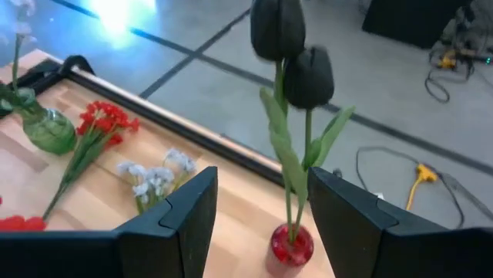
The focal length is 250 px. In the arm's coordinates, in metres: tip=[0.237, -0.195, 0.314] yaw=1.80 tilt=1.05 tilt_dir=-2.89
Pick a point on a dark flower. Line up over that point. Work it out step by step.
Dark flower: at (278, 32)
Going straight down, the gripper lands: below the image
Gap right in the image ≈ 0.008 m
Gap up in the image ≈ 0.083 m
Image right, in the arm's axes = (cos(yaw), sin(yaw)) = (cos(1.80), sin(1.80)) = (-0.227, 0.974)
Image up, in the arm's axes = (-sin(yaw), cos(yaw)) = (-0.974, -0.227)
Move = gap right × image right + gap up × image up = 0.008 × (-0.227, 0.974) + 0.083 × (-0.974, -0.227) = (-0.083, -0.011) m
New position = tip + move = (0.237, -0.195) + (-0.083, -0.011) = (0.154, -0.206) m
Distance to move = √((-0.083)² + (-0.011)²) = 0.084 m
Lined up before the move (within 0.02 m)? 0.084 ≥ 0.02, so no
